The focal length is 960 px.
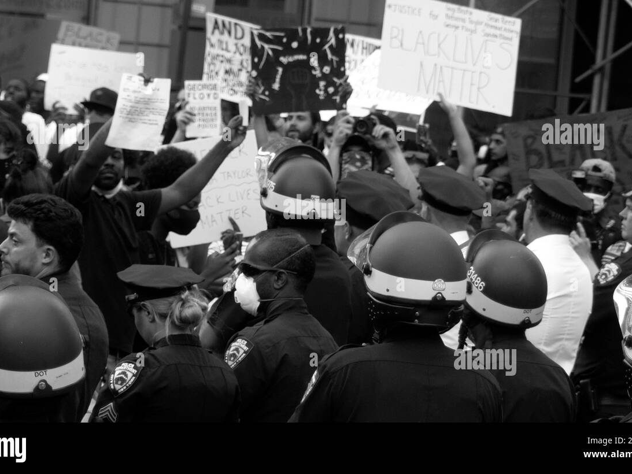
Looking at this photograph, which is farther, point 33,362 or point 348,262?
point 348,262

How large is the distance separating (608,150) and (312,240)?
4132 millimetres

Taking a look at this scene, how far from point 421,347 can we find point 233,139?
2.87 meters

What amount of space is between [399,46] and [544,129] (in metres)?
1.32

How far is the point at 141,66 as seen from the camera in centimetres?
700

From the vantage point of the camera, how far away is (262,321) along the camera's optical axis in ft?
11.6

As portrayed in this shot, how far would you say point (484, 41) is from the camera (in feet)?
22.6

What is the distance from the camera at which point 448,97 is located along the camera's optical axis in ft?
22.1

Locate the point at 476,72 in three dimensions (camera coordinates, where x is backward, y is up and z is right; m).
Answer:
(-6.79, 1.16, 1.14)

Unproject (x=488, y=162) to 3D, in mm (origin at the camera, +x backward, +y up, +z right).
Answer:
(-8666, 669, 1552)

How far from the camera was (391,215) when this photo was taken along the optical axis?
294cm

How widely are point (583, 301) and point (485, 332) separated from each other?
4.02 feet

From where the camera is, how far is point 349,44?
8.38 meters

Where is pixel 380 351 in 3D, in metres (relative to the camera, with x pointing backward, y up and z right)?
(-2.61, -0.31, 0.18)

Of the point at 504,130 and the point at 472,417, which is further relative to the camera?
the point at 504,130

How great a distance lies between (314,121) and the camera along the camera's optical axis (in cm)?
811

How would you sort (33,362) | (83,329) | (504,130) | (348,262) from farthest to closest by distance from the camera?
(504,130)
(348,262)
(83,329)
(33,362)

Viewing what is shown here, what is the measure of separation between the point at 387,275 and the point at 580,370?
2.50 meters

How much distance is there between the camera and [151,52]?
13.7 meters

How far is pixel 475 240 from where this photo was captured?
347cm

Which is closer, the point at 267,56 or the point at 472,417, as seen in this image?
the point at 472,417

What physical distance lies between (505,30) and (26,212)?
440cm

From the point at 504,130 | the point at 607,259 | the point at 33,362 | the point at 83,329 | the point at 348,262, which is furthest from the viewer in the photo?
the point at 504,130
